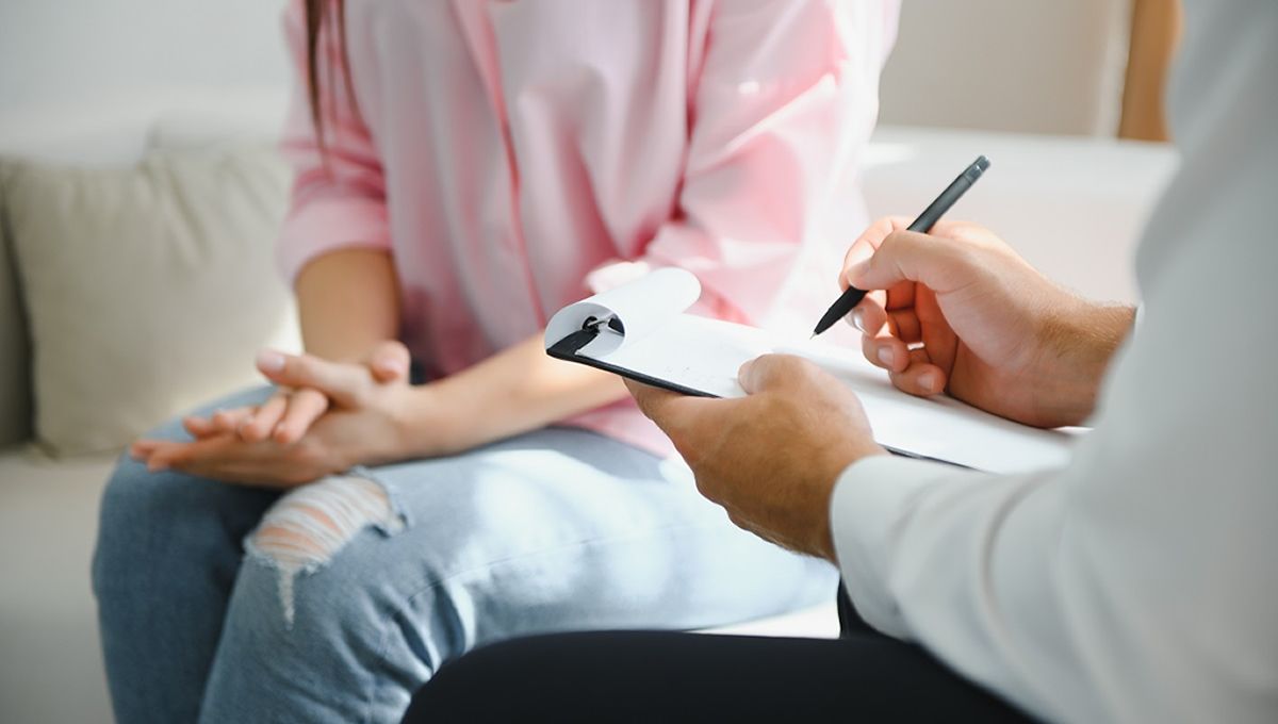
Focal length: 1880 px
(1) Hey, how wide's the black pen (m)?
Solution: ~0.009 m.
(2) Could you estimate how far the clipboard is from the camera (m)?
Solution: ~0.963 m.
